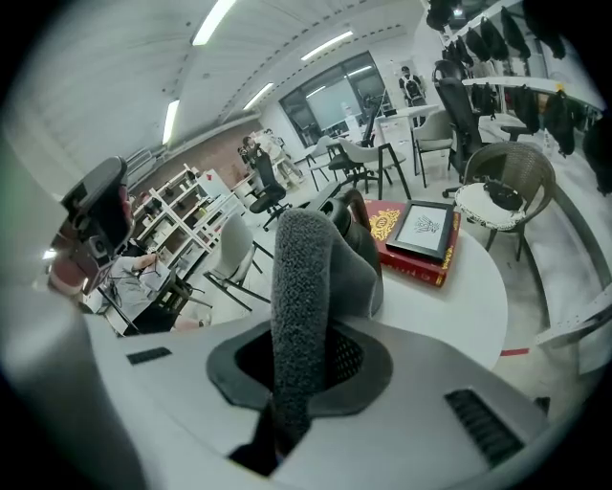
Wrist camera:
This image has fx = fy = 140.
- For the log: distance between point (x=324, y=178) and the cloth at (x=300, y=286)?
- 3.01 metres
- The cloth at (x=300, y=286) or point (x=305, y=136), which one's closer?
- The cloth at (x=300, y=286)
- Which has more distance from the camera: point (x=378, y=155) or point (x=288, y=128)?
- Point (x=288, y=128)
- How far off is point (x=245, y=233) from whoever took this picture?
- 0.99 metres
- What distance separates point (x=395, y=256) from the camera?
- 0.25 metres
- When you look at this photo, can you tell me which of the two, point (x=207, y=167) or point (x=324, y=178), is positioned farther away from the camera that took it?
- Point (x=207, y=167)
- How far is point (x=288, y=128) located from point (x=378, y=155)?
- 5.24 metres
